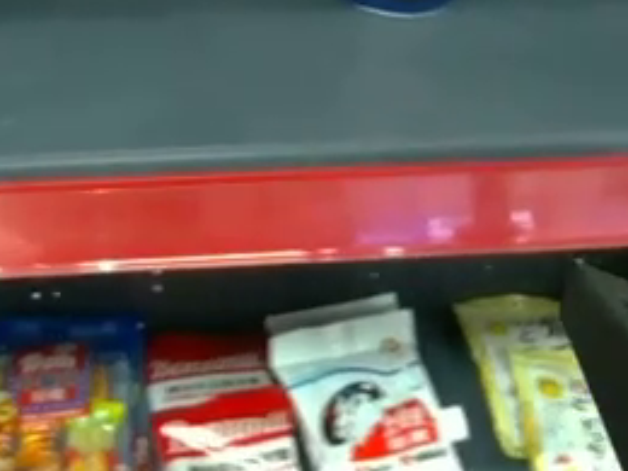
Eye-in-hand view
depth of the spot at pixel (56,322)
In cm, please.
Close to 74.6 cm.
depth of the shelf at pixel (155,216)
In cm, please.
Close to 32.9 cm.
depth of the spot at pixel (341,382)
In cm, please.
Close to 71.3 cm.
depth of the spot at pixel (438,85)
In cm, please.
Close to 39.9 cm.
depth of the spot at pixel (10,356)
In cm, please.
Close to 70.3 cm.
